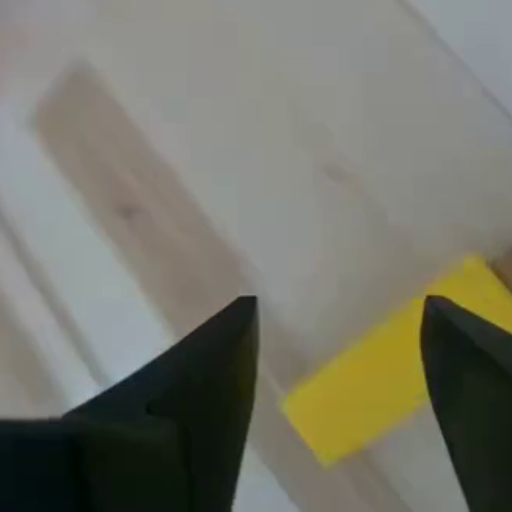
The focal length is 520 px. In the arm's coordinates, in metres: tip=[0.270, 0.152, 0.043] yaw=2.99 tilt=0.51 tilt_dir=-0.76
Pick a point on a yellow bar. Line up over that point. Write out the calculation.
Yellow bar: at (405, 362)
Going straight down, the gripper lands at: (399, 281)
Offset right in the picture ≈ 0.005 m
Offset up in the picture ≈ -0.019 m
Picture right, in the arm's axes = (cos(yaw), sin(yaw)) = (cos(2.99), sin(2.99)) = (-0.989, 0.151)
Picture up, in the arm's axes = (-sin(yaw), cos(yaw)) = (-0.151, -0.989)
Move = offset right × picture right + offset up × picture up = 0.005 × (-0.989, 0.151) + (-0.019) × (-0.151, -0.989) = (-0.002, 0.020) m
Goal = tip + move = (0.270, 0.152) + (-0.002, 0.020) = (0.268, 0.172) m
Length of the move = √((-0.002)² + 0.020²) = 0.02010 m
Already lined up (within 0.02 m)? 0.02010 ≥ 0.02, so no
